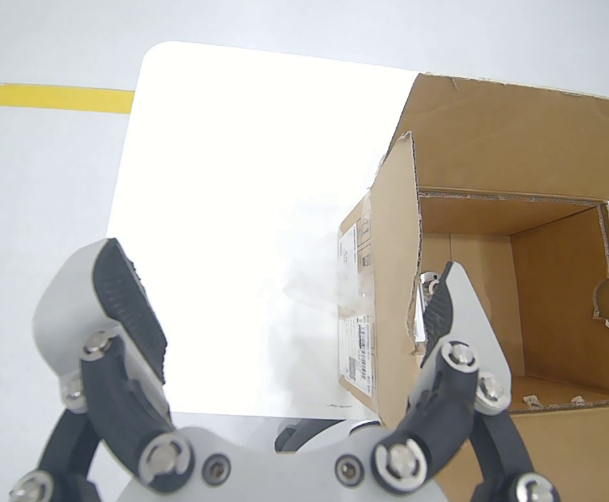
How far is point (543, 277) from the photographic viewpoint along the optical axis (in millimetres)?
469

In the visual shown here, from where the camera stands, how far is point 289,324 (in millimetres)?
461

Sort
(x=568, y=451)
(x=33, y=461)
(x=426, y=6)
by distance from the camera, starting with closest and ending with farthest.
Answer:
1. (x=568, y=451)
2. (x=33, y=461)
3. (x=426, y=6)

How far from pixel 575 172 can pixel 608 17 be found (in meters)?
2.239

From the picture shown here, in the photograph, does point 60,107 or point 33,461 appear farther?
point 60,107

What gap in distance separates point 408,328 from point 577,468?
234 millimetres

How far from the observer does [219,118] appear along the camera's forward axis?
0.507m

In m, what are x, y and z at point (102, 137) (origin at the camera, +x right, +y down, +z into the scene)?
(-0.750, -0.422, 1.093)

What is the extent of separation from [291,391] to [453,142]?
371 mm

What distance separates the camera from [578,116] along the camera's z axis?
0.937ft

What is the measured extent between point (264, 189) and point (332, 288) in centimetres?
18.9

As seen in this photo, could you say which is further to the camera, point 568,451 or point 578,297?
point 578,297

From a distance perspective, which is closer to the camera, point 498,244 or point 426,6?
point 498,244

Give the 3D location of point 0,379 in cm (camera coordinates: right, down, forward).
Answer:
(-97.2, 41.4, 88.6)

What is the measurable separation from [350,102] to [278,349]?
1.415ft

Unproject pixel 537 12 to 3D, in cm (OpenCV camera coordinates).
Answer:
(118.2, -120.5, 153.0)

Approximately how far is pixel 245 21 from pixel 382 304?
1.463 meters

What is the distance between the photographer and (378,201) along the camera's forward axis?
0.306 meters

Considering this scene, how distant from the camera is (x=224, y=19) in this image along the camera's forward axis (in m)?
1.269

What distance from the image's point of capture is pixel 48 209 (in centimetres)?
101.4

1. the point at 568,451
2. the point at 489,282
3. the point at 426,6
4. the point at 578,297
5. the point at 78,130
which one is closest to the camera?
the point at 568,451

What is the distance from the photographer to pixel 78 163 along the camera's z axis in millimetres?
1060

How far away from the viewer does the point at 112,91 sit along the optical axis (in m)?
1.136
